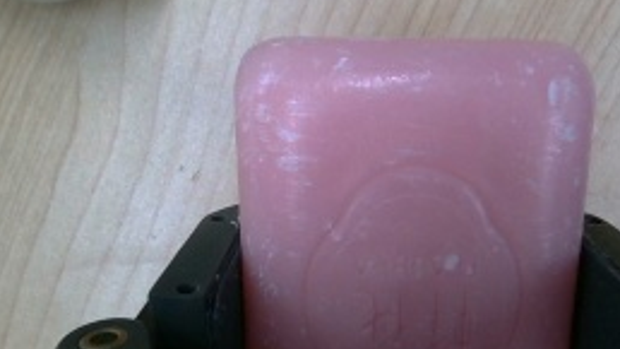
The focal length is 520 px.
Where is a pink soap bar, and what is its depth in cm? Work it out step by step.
Pixel: (414, 140)
Edges: (246, 271), (573, 275)
Apparent span = √((573 − 246)² + (275 − 271)²) = 327 px
Physical span ≈ 4.3 cm
Depth = focal length × physical span / apparent span = 520 × 4.3 / 327 = 6.8 cm
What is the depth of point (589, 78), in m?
0.064
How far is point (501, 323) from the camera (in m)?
0.068
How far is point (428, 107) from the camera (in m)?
0.062
